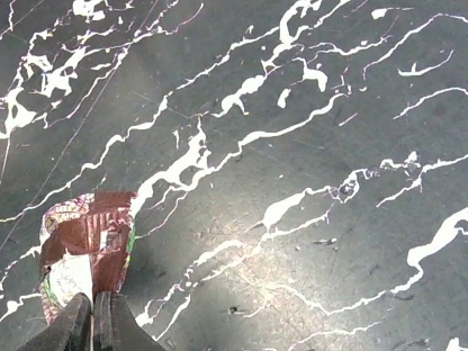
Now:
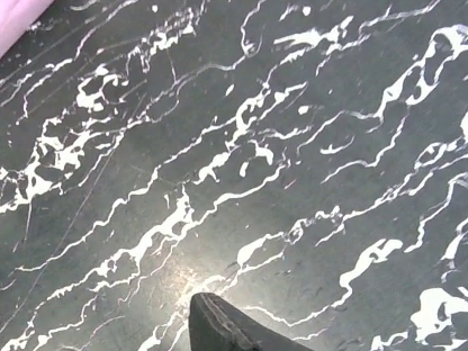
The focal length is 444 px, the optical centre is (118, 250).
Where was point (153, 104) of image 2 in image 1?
[169, 9]
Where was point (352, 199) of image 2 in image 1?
[439, 143]
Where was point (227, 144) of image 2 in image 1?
[264, 63]
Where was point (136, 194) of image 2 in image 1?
[138, 129]
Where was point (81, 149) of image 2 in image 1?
[74, 70]
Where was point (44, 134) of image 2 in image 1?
[30, 51]
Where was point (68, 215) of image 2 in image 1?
[52, 154]
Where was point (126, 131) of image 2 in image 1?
[131, 46]
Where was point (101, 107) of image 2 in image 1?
[103, 15]
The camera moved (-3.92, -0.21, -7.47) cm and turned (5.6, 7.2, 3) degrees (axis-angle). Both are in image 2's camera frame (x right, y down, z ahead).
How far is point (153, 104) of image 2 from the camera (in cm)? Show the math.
Match in image 1: (169, 9)
Lens distortion: small
With the camera's turn undone = (169, 9) rotated by (-5.6, -7.2, -3) degrees = (101, 63)
Parallax in x = 101 - 153 = -52 px
Pixels from centre = 101 - 118 = -17 px
Depth = (focal length × move right - pixels from centre × move ahead) / parallax = (444 × (-3.92) - (-17) × (-7.47)) / (-52) = (-1740.48 - 126.99) / (-52) = -1867.47 / (-52) = 35.9 cm
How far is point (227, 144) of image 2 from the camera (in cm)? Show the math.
Match in image 1: (264, 63)
Lens distortion: small
With the camera's turn undone = (264, 63) rotated by (-5.6, -7.2, -3) degrees = (192, 112)
Parallax in x = 192 - 227 = -35 px
Pixels from centre = 192 - 118 = 74 px
Depth = (focal length × move right - pixels from centre × move ahead) / parallax = (444 × (-3.92) - 74 × (-7.47)) / (-35) = (-1740.48 - (-552.78)) / (-35) = -1187.7 / (-35) = 33.9 cm
